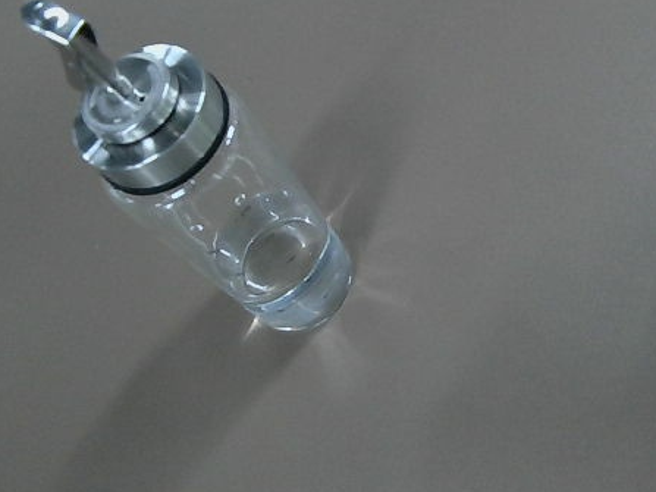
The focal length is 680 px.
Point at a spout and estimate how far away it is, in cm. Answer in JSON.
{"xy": [88, 68], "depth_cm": 20.9}
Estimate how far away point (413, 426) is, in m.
0.319
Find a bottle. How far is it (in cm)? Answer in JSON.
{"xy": [179, 152], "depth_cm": 22.4}
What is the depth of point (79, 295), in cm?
40.3
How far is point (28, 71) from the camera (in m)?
0.506
